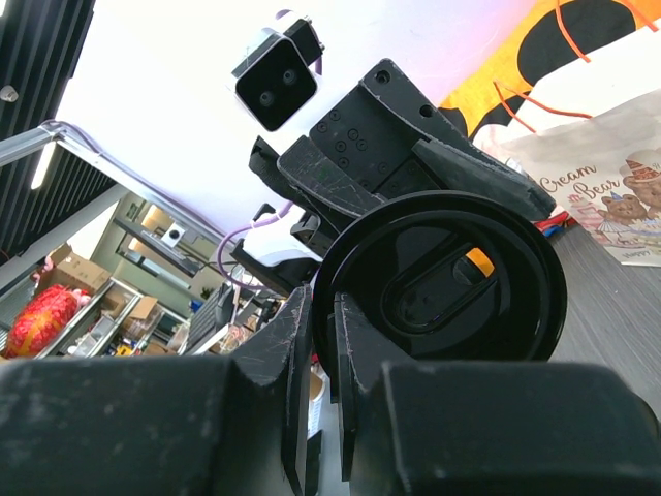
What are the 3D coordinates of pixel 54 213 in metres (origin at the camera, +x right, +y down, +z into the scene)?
(-2.772, -0.341, 3.995)

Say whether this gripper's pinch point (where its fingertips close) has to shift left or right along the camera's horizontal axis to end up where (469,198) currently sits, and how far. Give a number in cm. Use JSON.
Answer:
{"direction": "right", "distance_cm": 4.9}

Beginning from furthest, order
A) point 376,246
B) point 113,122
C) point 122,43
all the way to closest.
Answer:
point 113,122 > point 122,43 > point 376,246

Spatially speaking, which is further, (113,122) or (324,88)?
(113,122)

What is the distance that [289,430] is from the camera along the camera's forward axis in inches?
2.93

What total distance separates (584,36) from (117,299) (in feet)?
14.415

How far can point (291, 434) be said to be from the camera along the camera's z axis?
0.078 meters

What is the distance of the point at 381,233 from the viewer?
137 mm

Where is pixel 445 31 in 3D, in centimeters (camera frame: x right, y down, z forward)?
(20.8, -39.5, 73.4)

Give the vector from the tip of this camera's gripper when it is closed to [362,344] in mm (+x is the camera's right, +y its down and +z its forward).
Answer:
(9, 4, -59)

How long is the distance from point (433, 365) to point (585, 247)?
749mm

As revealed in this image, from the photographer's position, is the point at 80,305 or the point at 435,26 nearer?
the point at 435,26

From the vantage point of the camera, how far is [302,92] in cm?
24.0

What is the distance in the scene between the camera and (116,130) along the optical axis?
2.908 ft

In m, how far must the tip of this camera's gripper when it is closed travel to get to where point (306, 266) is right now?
0.465

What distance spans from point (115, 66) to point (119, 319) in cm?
365.5

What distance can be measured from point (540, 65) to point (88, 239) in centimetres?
480.9

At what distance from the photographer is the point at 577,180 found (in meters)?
0.490

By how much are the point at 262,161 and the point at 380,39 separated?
564 mm

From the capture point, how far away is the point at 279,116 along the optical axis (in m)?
0.240

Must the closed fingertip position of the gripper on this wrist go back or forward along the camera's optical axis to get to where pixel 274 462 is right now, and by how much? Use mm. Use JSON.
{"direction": "back", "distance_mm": 83}

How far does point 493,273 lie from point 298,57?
0.159 m

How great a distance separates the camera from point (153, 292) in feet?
15.682

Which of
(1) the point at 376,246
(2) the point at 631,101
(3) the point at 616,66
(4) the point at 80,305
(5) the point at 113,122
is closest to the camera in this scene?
(1) the point at 376,246

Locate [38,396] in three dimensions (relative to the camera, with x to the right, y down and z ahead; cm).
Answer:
(-2.3, 1.2, 3.2)

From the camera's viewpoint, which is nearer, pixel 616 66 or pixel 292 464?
pixel 292 464

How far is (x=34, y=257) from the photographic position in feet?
12.463
